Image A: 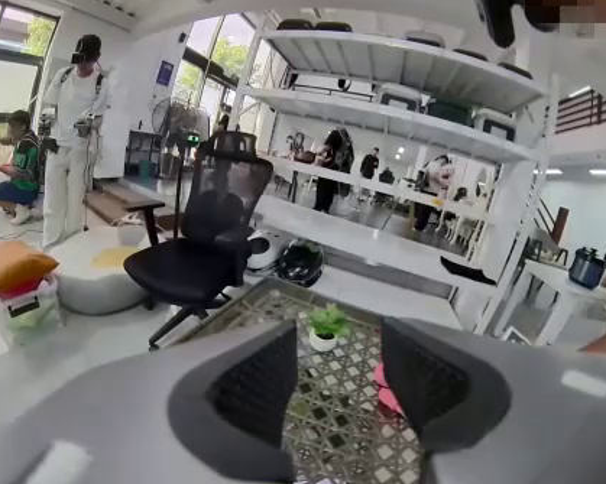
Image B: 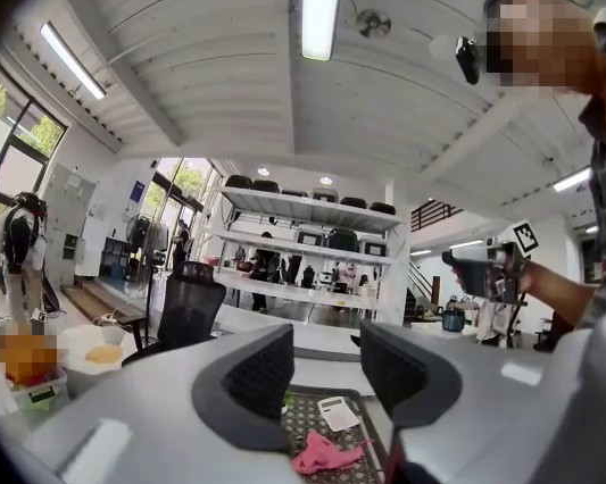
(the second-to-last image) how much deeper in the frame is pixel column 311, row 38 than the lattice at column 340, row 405 Approximately 0.62 meters
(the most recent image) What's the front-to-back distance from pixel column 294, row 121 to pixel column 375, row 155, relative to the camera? Approximately 0.38 meters
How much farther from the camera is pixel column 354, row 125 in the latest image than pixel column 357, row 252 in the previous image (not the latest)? 0.41 meters
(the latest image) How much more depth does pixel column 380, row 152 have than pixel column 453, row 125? Approximately 0.77 meters
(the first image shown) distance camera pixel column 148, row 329 Approximately 1.16 meters
